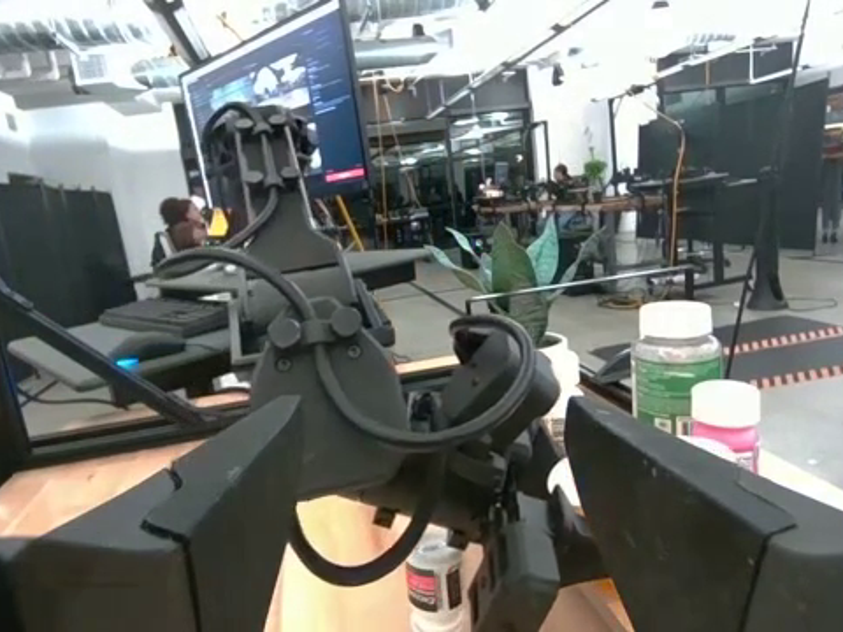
the white lid near [726, 397] side-to-side offset (centimetres; positive means right) = +19.9
claw tip to the small white bottle near [436, 596] distance (centimetres) = 25.5
distance camera to the white lid near [726, 397] (centimetres) = 34.9
